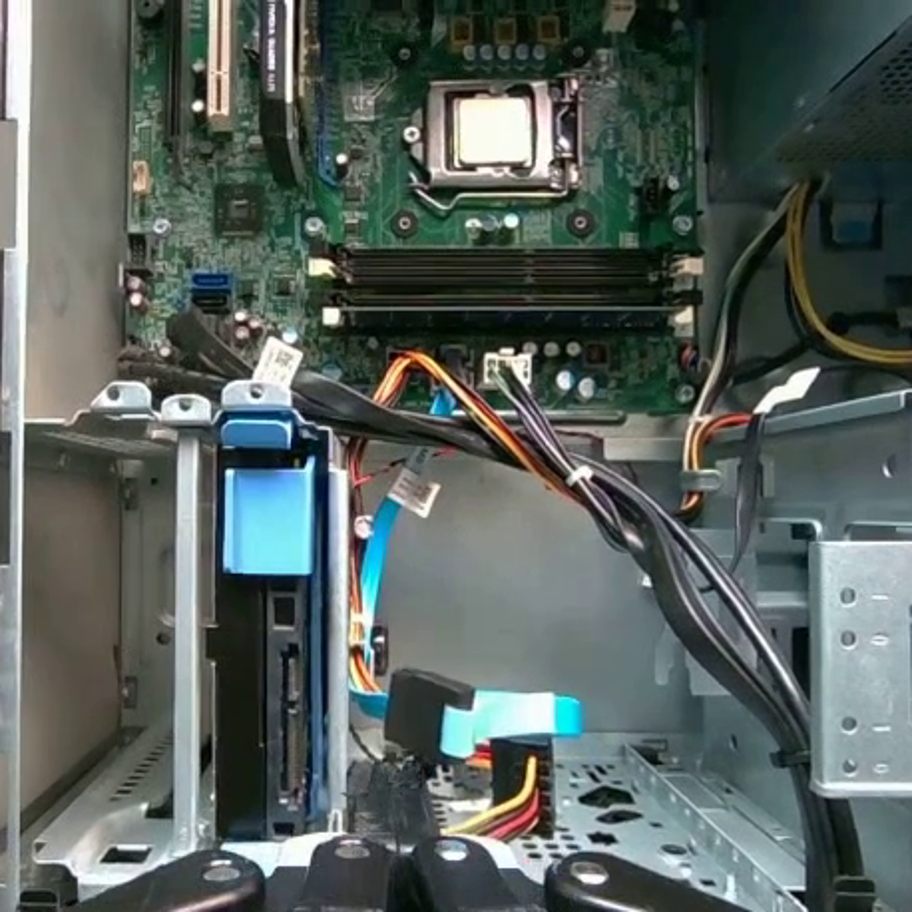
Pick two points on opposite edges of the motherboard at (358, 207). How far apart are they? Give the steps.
Actual size ≈ 24.5 cm
Edges: (128, 207), (697, 207)
Size in the image = 697 - 128 = 569 px
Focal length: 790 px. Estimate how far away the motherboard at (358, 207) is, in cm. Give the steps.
Depth = focal length × actual size / size in the image = 790 × 24.5 / 569 = 34.0 cm
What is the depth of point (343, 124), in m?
0.34
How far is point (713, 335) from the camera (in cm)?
33.5
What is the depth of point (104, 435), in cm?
22.2
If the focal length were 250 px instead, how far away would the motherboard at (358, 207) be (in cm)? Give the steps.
Depth = focal length × actual size / size in the image = 250 × 24.5 / 569 = 10.8 cm
